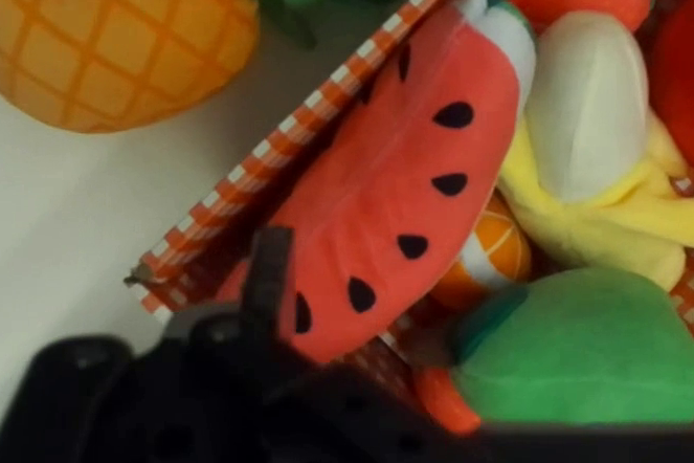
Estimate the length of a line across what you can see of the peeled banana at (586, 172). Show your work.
Real span ≈ 6.2 cm
Edge pixels: (518, 220), (661, 122)
Apparent span = sqrt((661 - 518)^2 + (220 - 122)^2) = 173 px
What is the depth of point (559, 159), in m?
0.25
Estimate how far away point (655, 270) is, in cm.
27.0
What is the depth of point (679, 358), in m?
0.24
